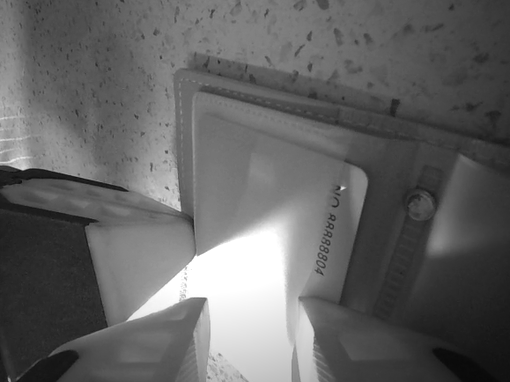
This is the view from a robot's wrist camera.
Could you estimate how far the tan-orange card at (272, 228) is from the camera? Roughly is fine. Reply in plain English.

Seen from the camera, the tan-orange card at (272, 228) lies at a depth of 9 centimeters.

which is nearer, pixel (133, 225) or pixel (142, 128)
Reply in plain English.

Measured from the camera, the closer of pixel (133, 225) and pixel (142, 128) is pixel (133, 225).

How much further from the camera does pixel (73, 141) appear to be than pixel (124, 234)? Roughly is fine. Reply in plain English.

Relative to the camera, pixel (73, 141) is deeper than pixel (124, 234) by 10 centimeters.

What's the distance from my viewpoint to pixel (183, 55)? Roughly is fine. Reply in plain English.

The camera sees pixel (183, 55) at a depth of 11 centimeters.

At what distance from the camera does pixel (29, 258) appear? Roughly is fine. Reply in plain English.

Looking through the camera, pixel (29, 258) is about 10 centimeters away.

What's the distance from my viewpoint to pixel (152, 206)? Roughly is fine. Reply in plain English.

In camera coordinates, pixel (152, 206) has a depth of 13 centimeters.

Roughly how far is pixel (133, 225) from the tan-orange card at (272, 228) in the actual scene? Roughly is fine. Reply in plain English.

Straight-line distance, pixel (133, 225) to the tan-orange card at (272, 228): 4 centimeters.

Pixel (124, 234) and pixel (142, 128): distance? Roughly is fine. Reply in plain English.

The distance from pixel (124, 234) to pixel (142, 128) is 6 centimeters.

